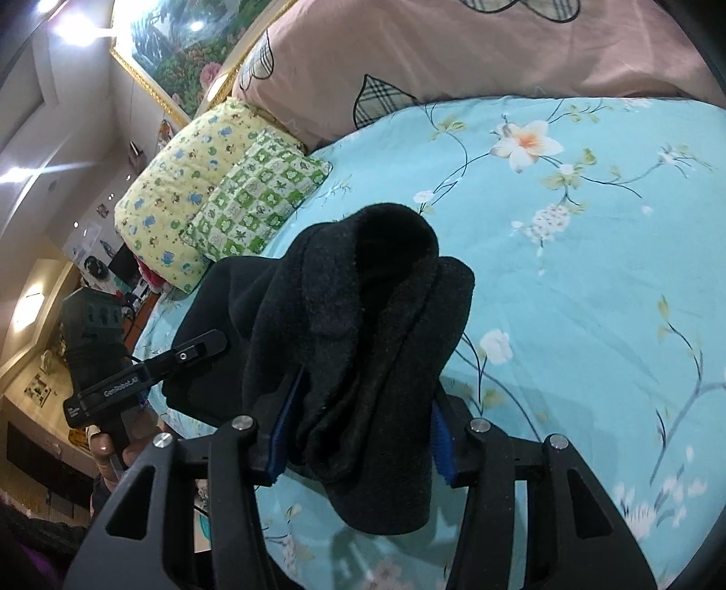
ok so the pants at pixel (363,318) and the yellow pillow at pixel (182,191), which one is further away from the camera in this shot
[a] the pants [b] the yellow pillow
b
Which has the larger depth value, pixel (439,164) or pixel (216,275)?
[a] pixel (439,164) [b] pixel (216,275)
a
quick check: pixel (224,88) or pixel (439,312) closer to cam?
[a] pixel (224,88) [b] pixel (439,312)
b
Depth-wise, which is further back, pixel (313,252) or pixel (161,189)?
[a] pixel (161,189) [b] pixel (313,252)
a
From this vantage point, how far off is pixel (296,494)?
[a] 19.4 in [b] 8.6 in [c] 12.9 in [d] 29.1 in
b
Distance, the yellow pillow at pixel (182,191) to the pants at pixel (363,318)?
[a] 51.0 in [b] 28.4 in
b
Using depth, how far is pixel (439,164) from pixel (439,312)?
[a] 52.3 in [b] 14.2 in [c] 27.2 in
b
How far does pixel (313,252) sit from pixel (296,494)?
[a] 5.1 in [b] 9.6 in
b
